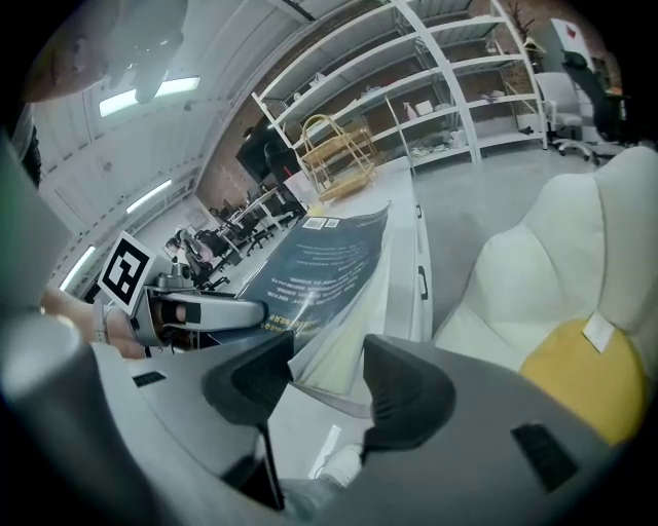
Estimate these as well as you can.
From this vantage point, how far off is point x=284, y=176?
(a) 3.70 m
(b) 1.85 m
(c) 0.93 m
(b)
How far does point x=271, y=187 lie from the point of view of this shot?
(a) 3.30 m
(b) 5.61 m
(a)
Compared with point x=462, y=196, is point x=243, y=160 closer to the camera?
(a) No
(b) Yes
(a)
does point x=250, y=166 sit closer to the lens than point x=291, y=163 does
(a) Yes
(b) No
(b)
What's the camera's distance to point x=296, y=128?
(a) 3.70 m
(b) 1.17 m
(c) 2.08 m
(c)
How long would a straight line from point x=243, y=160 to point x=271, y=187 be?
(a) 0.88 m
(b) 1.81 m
(a)
